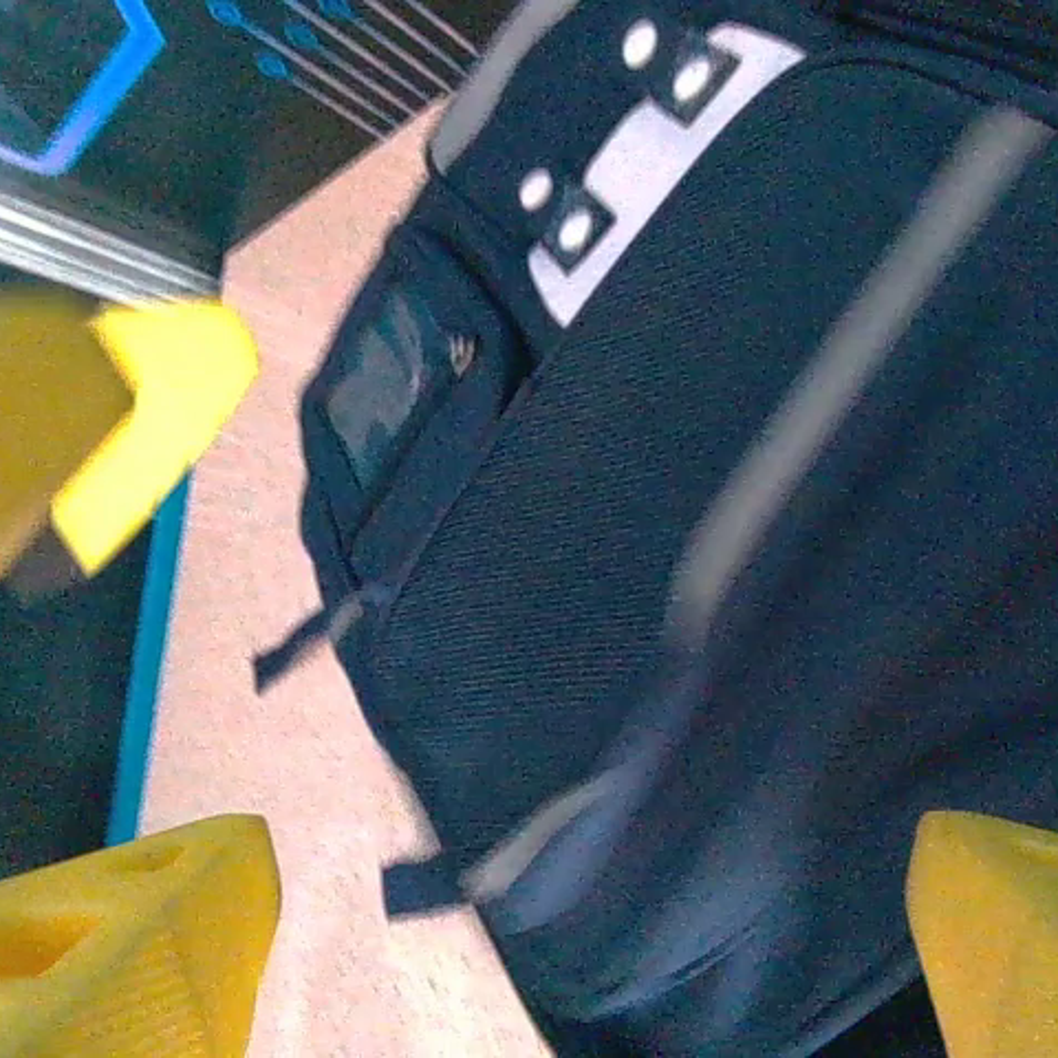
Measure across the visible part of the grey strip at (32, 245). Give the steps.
True span ≈ 5.5 cm
Opposite edges: (23, 270), (46, 208)
Span in pixels = √((46 − 23)² + (270 − 208)²) = 66 px
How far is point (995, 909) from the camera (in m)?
0.07
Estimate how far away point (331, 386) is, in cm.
40.3
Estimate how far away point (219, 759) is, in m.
0.59
